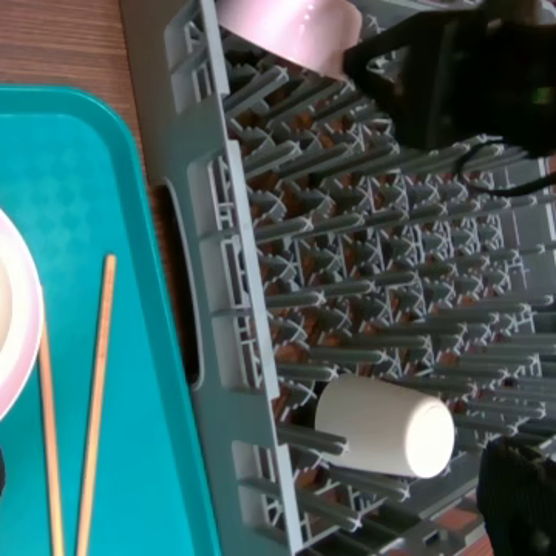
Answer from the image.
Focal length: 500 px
sideways move to the small white cup at column 393, row 422 (m): right 0.107
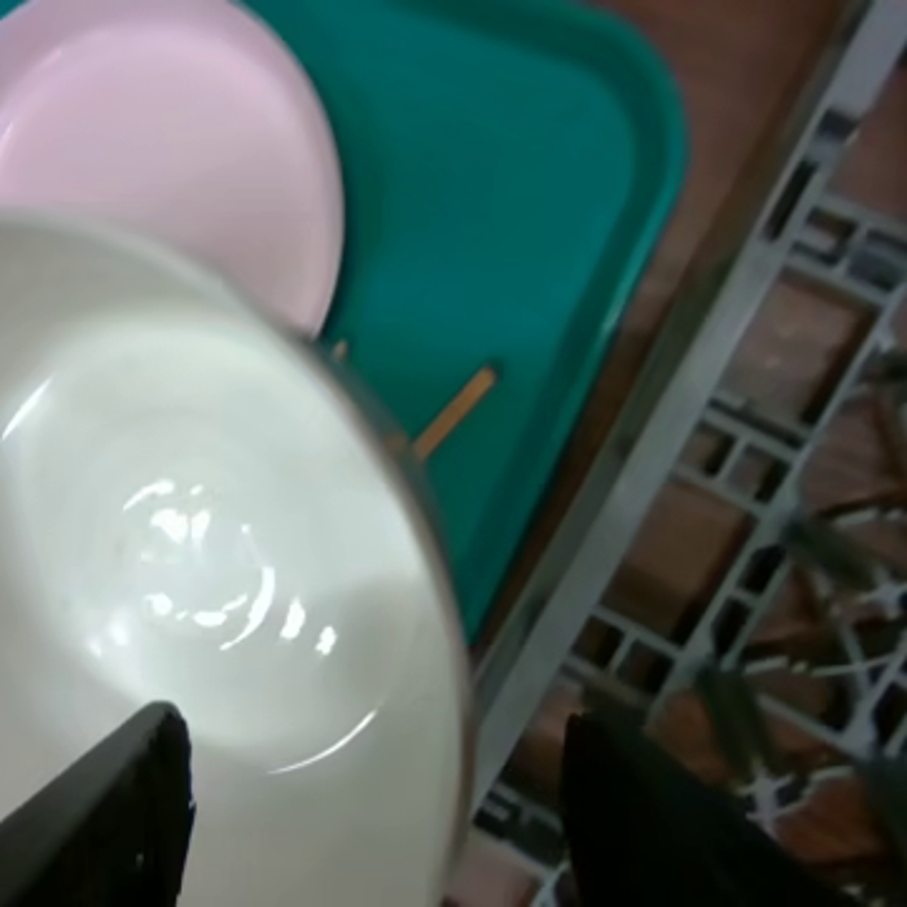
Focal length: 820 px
sideways move to the teal plastic tray at column 502, row 99 (m): right 0.042
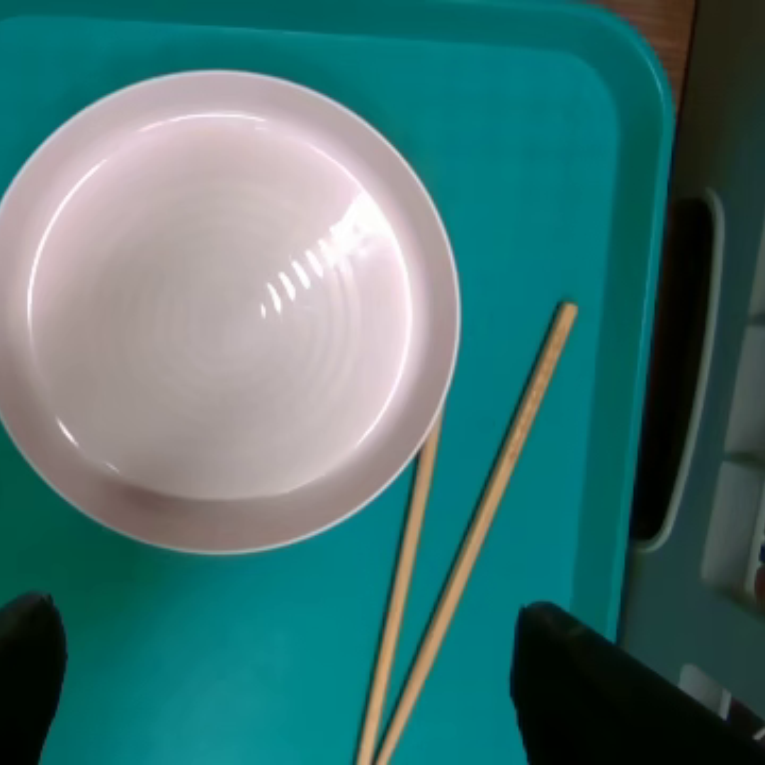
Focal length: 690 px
sideways move to the teal plastic tray at column 513, row 92 (m): right 0.093
